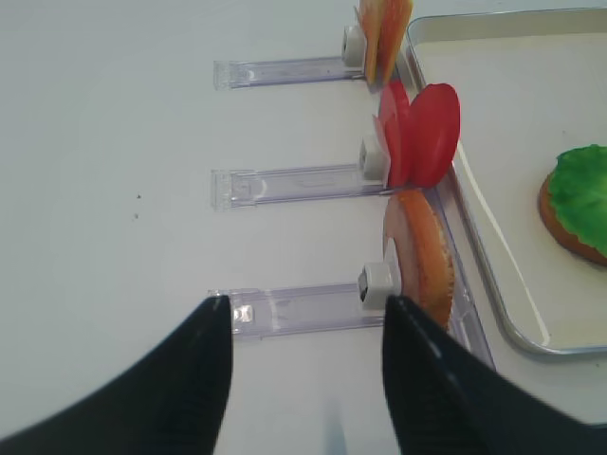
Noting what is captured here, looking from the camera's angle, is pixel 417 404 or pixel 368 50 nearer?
pixel 417 404

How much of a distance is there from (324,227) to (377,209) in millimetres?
46

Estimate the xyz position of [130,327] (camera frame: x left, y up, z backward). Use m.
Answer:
(0.121, -0.084, -0.324)

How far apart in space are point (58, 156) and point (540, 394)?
16.56 inches

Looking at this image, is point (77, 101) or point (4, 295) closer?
point (4, 295)

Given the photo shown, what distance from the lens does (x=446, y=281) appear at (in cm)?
24.4

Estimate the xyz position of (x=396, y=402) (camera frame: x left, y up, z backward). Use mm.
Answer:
(-21, -44, -105)

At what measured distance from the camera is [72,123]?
1.447ft

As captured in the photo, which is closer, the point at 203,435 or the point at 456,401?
the point at 456,401

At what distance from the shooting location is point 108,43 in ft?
1.686

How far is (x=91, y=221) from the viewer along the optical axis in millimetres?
376

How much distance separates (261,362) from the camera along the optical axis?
12.17 inches

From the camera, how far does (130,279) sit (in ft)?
1.135

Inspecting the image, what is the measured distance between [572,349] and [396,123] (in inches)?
7.38

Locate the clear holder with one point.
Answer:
[294,308]

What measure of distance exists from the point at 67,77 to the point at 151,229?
223 millimetres

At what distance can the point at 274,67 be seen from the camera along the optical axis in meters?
0.485

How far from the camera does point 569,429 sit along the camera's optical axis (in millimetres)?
64
